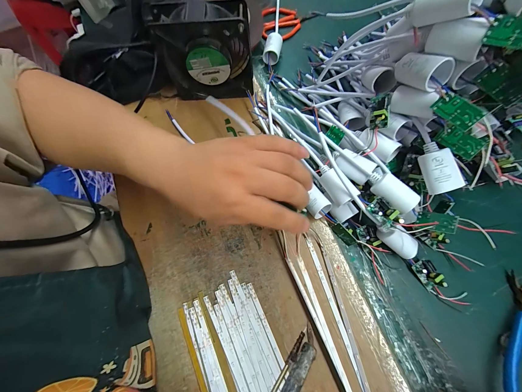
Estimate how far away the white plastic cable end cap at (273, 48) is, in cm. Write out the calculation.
Endpoints: (276, 32), (269, 65)
Physical size ≈ 5.7 cm
Size in pixels = √((276 - 269)² + (65 - 32)²) = 34 px
Focal length ≈ 220 px
Distance from the camera = focal length × physical size / size in pixels = 220 × 5.7 / 34 = 36.9 cm
